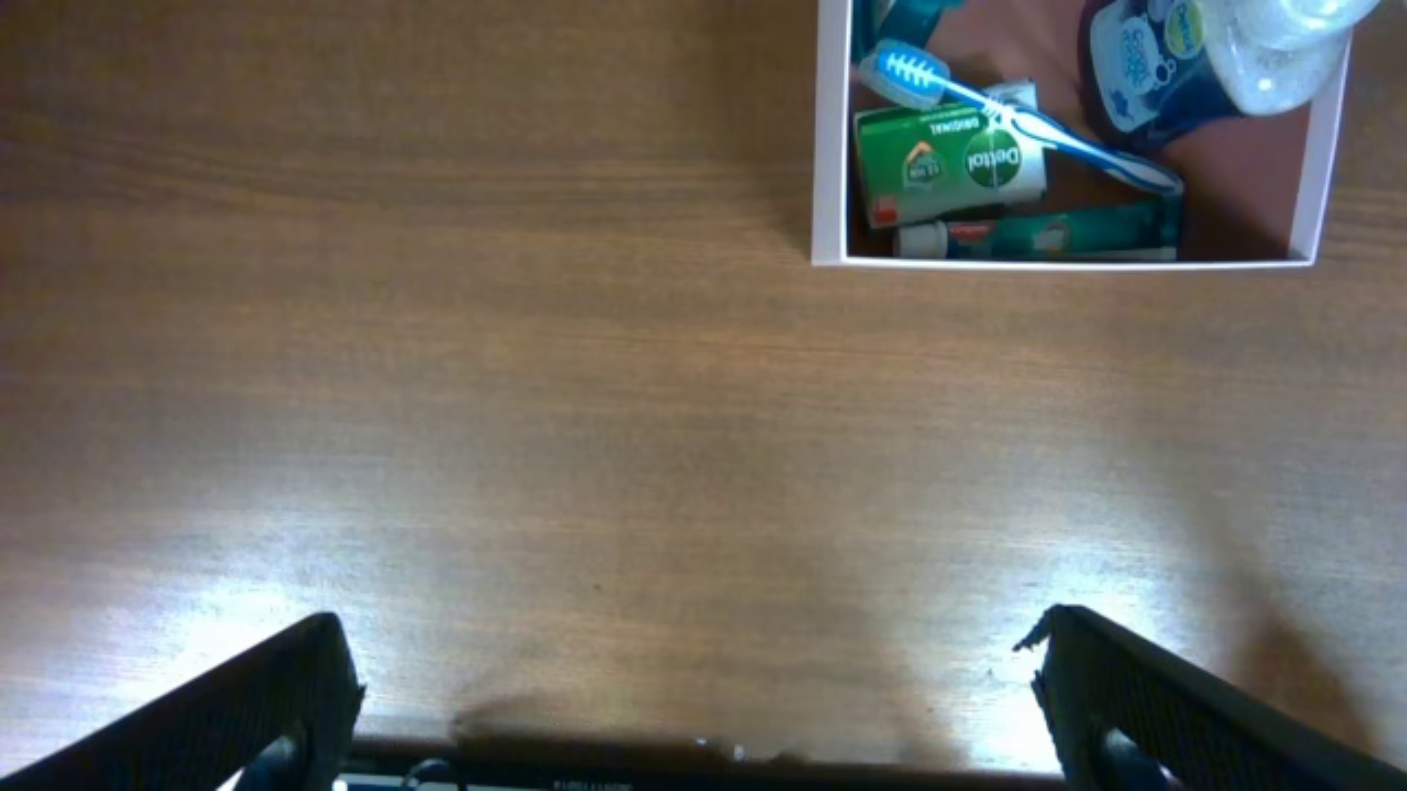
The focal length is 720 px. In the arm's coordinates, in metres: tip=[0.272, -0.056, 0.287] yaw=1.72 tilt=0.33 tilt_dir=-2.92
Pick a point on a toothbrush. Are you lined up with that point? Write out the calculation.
Toothbrush: pixel (906, 75)
Spot straight below the gripper: (716, 386)
Offset right in the image ~ 0.082 m
Offset up in the image ~ 0.145 m
Image right, in the arm's axes = (cos(yaw), sin(yaw)) = (cos(1.72), sin(1.72)) = (-0.149, 0.989)
Image up, in the arm's axes = (-sin(yaw), cos(yaw)) = (-0.989, -0.149)
Move = offset right * image right + offset up * image up = 0.082 * (-0.149, 0.989) + 0.145 * (-0.989, -0.149) = (-0.156, 0.059) m
New position = tip + move = (0.272, -0.056) + (-0.156, 0.059) = (0.116, 0.003) m
Length of the move = sqrt((-0.156)**2 + 0.059**2) = 0.167 m
Lined up (within 0.02 m)? 0.167 >= 0.02, so no
